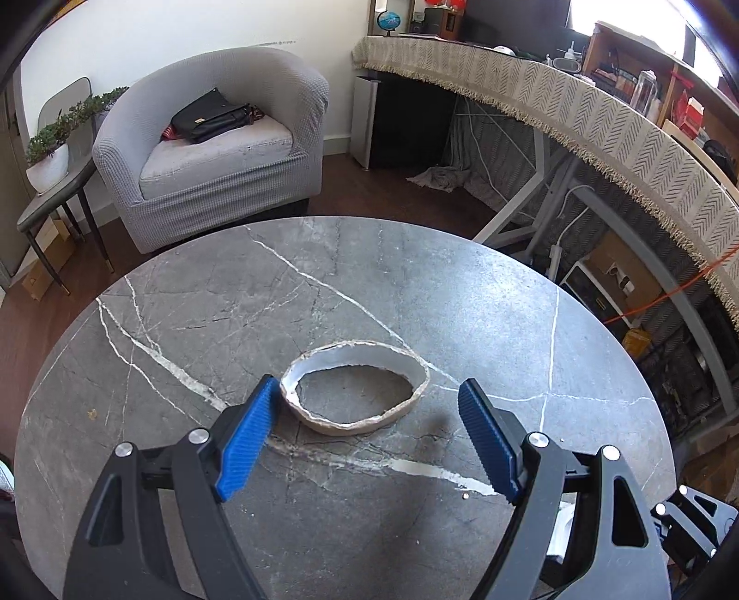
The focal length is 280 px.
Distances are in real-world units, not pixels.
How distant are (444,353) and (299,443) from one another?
0.083 m

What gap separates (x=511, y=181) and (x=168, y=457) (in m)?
1.382

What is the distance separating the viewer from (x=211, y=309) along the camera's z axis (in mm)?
142

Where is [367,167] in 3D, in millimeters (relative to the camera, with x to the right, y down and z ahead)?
(4, -681, 1288)

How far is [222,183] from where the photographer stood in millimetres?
690

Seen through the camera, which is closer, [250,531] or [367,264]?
[250,531]

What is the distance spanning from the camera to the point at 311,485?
0.097 metres

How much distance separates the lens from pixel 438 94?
3.440 ft

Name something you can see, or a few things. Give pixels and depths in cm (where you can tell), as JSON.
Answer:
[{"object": "torn paper ring", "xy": [354, 388]}, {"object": "table", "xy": [462, 296], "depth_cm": 16.5}]

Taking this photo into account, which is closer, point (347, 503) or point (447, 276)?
point (347, 503)

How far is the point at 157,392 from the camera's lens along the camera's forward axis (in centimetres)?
11.0

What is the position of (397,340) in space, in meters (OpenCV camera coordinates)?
(0.015, 0.018, 0.143)

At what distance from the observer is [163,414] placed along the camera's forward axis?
0.341 feet

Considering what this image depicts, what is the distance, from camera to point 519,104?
20.41 inches

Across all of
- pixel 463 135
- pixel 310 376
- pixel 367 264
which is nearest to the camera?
pixel 310 376

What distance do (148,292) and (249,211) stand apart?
2.544ft

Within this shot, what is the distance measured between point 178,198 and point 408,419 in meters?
0.845

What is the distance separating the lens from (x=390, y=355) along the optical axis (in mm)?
129
